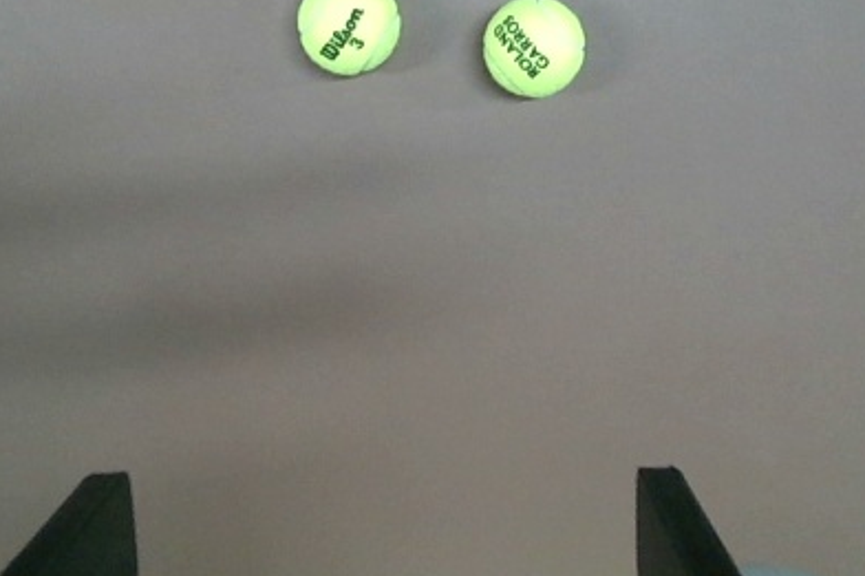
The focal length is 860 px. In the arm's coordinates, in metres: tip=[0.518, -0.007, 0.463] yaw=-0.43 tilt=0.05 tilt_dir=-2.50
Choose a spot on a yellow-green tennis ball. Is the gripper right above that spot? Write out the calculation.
Yellow-green tennis ball: pixel (532, 43)
Going straight down, the gripper lands at: (434, 154)
Gap right in the picture: about 0.066 m
Gap up in the picture: about 0.080 m
Picture right, in the arm's axes = (cos(yaw), sin(yaw)) = (cos(-0.43), sin(-0.43)) = (0.909, -0.417)
Picture up, in the arm's axes = (-sin(yaw), cos(yaw)) = (0.417, 0.909)
Move = gap right * picture right + gap up * picture up = 0.066 * (0.909, -0.417) + 0.080 * (0.417, 0.909) = (0.093, 0.045) m
Target = tip + move = (0.518, -0.007) + (0.093, 0.045) = (0.611, 0.038) m
Distance to move = sqrt(0.093^2 + 0.045^2) = 0.103 m
Lined up (within 0.02 m)? 0.103 >= 0.02, so no
